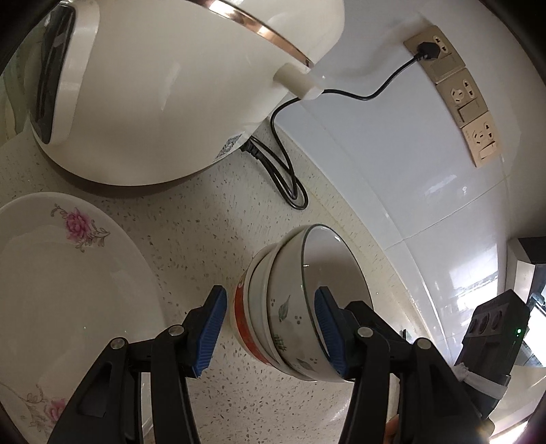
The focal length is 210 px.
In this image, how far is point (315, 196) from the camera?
0.366 metres

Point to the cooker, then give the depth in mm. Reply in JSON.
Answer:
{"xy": [171, 85], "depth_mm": 68}

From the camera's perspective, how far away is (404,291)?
17.57 inches

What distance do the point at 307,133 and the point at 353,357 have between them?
329mm

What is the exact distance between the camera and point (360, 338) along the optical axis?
0.066 meters

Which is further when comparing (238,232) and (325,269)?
(238,232)

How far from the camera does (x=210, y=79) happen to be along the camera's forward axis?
7.6 centimetres

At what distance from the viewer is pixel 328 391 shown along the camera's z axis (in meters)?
0.185

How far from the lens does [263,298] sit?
0.108 m

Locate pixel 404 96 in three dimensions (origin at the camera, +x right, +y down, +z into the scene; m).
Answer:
(0.206, -0.211, 0.216)

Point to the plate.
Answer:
[68,273]

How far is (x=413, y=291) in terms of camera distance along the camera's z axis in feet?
1.471

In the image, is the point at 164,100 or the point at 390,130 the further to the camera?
the point at 390,130

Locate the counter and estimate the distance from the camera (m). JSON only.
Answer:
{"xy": [212, 222], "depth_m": 0.196}

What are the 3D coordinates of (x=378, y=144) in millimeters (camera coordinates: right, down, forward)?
(177, -147, 284)

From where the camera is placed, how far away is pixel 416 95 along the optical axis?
205mm

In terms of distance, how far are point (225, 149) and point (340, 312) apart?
0.465 feet

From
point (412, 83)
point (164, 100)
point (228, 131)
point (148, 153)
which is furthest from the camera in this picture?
point (412, 83)

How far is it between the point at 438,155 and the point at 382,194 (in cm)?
13.3

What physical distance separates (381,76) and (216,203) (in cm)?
30.2
